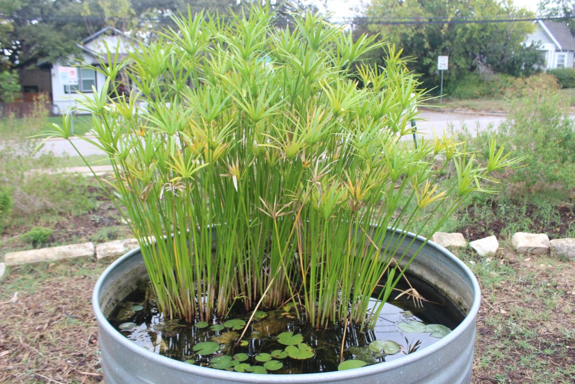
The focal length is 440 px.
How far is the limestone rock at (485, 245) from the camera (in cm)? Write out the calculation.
Edge pixels: (470, 247), (497, 239)
Actual size ≈ 21.6 cm
Apparent size = √((497 − 470)² + (247 − 239)²) = 28 px
Depth = focal length × actual size ÷ apparent size = 440 × 21.6 ÷ 28 = 339.4 cm
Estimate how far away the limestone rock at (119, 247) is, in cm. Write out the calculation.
Edge pixels: (95, 252), (138, 244)
Actual size ≈ 33.3 cm
Apparent size = √((138 − 95)² + (252 − 244)²) = 44 px
Depth = focal length × actual size ÷ apparent size = 440 × 33.3 ÷ 44 = 333.0 cm
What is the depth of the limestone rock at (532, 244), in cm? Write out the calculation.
Edge pixels: (511, 241), (549, 244)
Actual size ≈ 30.4 cm
Apparent size = √((549 − 511)² + (244 − 241)²) = 38 px
Depth = focal length × actual size ÷ apparent size = 440 × 30.4 ÷ 38 = 352.0 cm
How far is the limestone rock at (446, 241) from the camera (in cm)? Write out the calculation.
Edge pixels: (431, 239), (465, 240)
Actual size ≈ 27.8 cm
Apparent size = √((465 − 431)² + (240 − 239)²) = 34 px
Depth = focal length × actual size ÷ apparent size = 440 × 27.8 ÷ 34 = 359.8 cm
